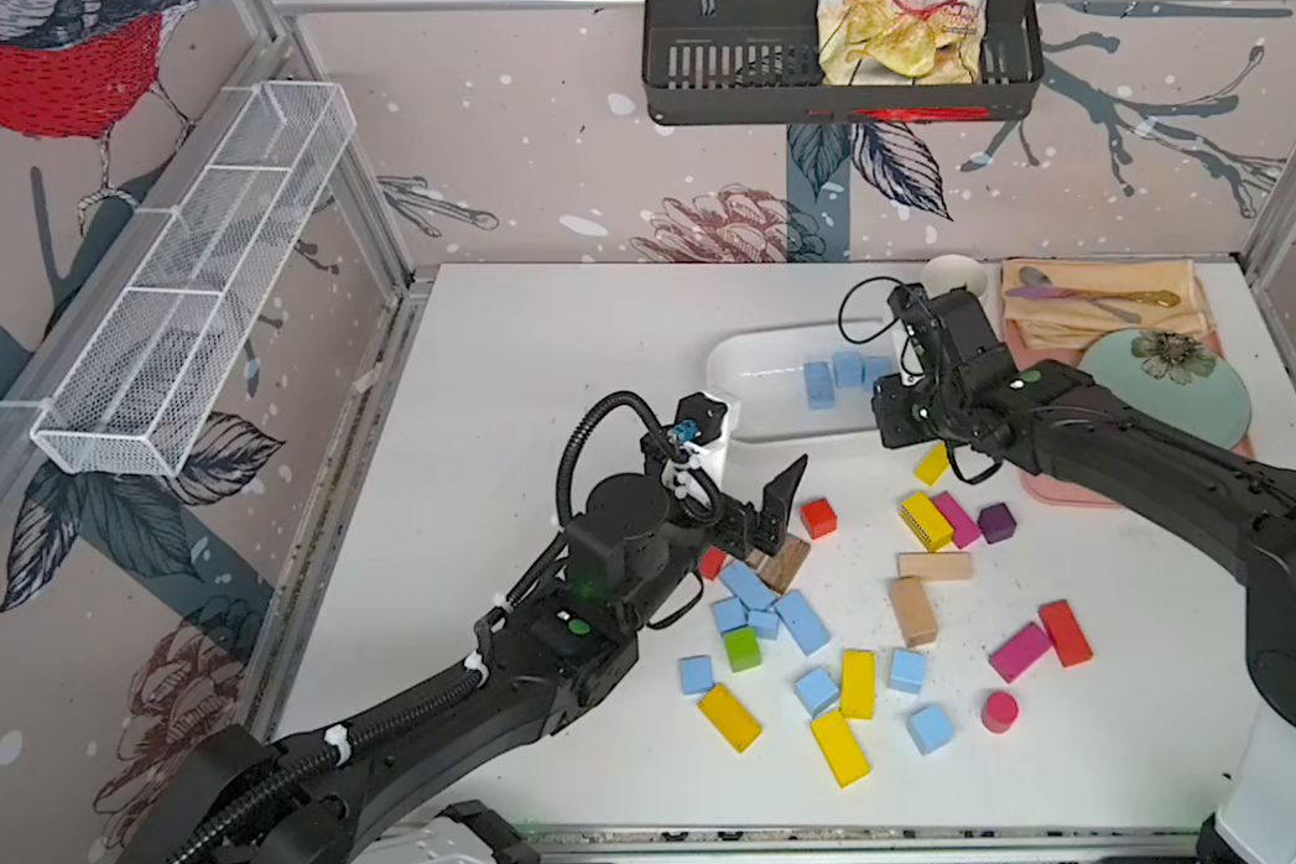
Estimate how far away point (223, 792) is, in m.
0.427
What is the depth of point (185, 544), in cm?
84.8
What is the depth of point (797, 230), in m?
1.232
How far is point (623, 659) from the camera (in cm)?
63.0
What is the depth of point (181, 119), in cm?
85.6
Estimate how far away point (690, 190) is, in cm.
117.7
